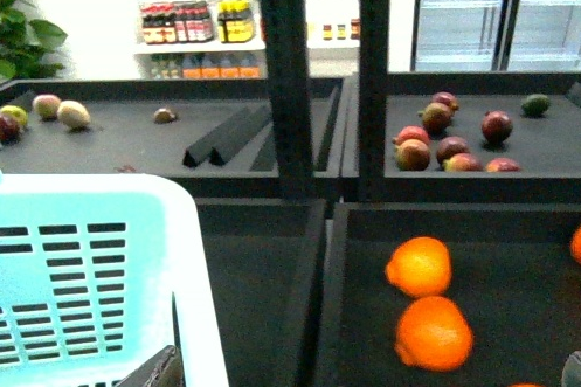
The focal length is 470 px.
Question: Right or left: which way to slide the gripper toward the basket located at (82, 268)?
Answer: left

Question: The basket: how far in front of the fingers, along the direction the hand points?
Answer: ~21.1 cm

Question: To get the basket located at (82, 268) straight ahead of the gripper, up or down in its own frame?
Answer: down

